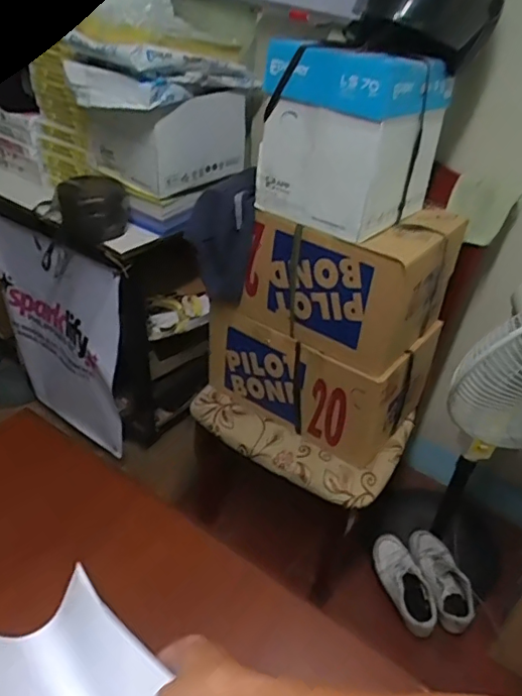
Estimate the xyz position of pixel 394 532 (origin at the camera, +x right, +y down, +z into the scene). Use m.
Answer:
(0.361, 0.496, 1.495)

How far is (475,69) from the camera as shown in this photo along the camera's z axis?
43.64 inches

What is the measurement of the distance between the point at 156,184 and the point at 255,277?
14.64 inches

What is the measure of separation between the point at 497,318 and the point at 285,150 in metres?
0.816

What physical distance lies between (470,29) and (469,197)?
385 millimetres

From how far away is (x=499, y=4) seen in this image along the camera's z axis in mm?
931

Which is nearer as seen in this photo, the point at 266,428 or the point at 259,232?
the point at 259,232

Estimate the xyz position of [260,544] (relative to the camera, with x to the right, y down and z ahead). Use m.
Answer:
(0.000, 0.562, 1.612)

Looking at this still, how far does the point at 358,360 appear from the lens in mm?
1069

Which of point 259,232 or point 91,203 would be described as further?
point 91,203

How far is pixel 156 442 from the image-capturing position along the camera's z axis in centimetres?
180.7

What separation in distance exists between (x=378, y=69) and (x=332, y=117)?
98 millimetres

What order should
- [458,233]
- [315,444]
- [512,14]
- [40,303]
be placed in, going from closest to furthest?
[512,14]
[458,233]
[315,444]
[40,303]

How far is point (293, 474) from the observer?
1190 millimetres

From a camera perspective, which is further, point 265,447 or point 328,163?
point 265,447

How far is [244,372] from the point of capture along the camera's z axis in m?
1.278

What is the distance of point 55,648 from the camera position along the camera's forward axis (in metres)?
0.566

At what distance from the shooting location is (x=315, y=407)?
118.1cm

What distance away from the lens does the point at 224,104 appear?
131.5 centimetres

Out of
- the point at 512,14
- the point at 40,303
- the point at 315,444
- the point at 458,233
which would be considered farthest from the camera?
the point at 40,303

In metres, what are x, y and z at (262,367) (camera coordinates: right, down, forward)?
(0.005, 0.044, 1.238)

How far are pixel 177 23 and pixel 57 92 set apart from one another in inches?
12.72

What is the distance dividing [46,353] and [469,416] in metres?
1.252
